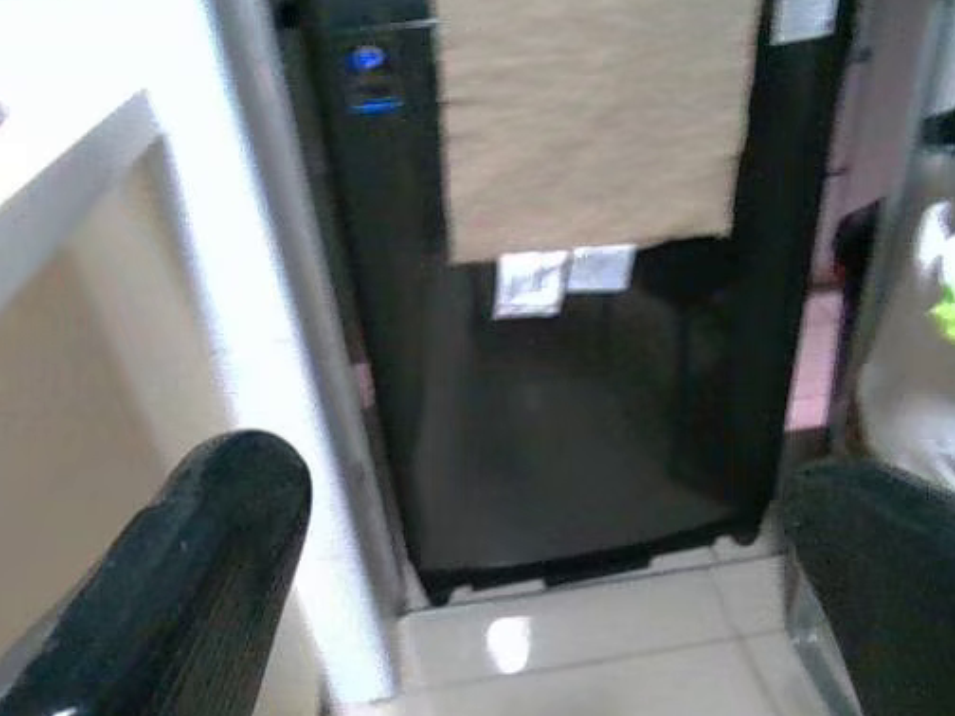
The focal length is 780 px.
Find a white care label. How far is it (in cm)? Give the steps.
Pixel: (601, 268)
Edge pixels: (569, 268), (631, 268)
Span in pixels = 631 − 569 = 62 px
True span ≈ 6.8 cm
Distance from the camera = focal length × true span ÷ span in pixels = 780 × 6.8 ÷ 62 = 85.5 cm
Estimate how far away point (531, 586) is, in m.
1.081
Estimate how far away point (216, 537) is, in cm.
7.1
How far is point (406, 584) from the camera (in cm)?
110.7
